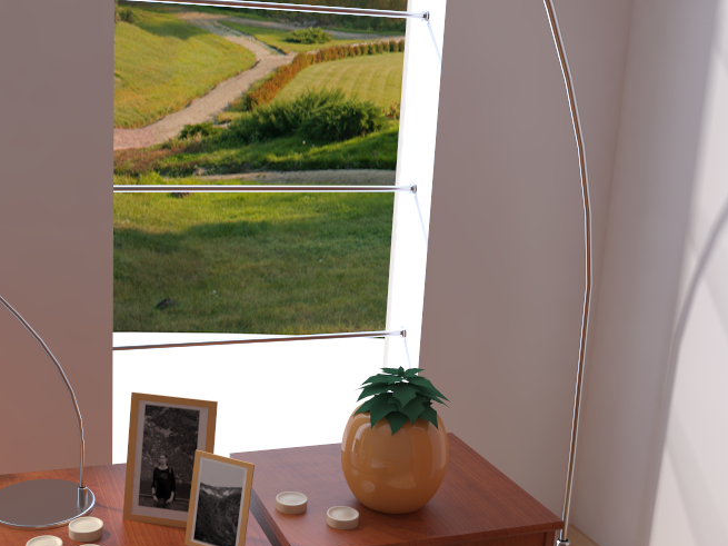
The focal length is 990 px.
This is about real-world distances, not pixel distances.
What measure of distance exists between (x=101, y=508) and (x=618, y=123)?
1448 millimetres

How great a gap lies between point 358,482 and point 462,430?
0.84 m

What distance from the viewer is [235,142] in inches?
153

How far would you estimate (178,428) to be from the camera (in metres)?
1.44

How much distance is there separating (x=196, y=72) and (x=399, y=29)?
0.81 meters

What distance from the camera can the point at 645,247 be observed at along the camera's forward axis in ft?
7.28

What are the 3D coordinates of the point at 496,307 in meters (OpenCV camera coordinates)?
(0.30, 0.08, 2.27)

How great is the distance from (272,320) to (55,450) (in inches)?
84.7

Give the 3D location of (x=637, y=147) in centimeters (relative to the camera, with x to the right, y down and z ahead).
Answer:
(61, -28, 223)

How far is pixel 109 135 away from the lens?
6.08 ft

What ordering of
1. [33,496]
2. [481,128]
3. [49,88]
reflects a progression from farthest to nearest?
[481,128] > [49,88] > [33,496]

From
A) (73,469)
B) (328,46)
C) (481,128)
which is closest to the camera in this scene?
(73,469)

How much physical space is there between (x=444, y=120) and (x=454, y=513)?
0.90 m

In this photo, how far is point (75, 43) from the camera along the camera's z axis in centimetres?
179

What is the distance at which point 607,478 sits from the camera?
2367 mm

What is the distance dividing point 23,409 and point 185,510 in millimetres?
616

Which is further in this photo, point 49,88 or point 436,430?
point 49,88

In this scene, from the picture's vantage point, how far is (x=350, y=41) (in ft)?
12.7

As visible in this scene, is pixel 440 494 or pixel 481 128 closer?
pixel 440 494

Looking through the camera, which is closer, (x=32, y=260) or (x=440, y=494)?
(x=440, y=494)

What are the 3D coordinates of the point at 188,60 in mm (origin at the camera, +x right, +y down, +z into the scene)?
(-682, -824, 3795)

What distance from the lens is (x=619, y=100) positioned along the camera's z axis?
2276mm

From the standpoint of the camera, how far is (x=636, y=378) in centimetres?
226
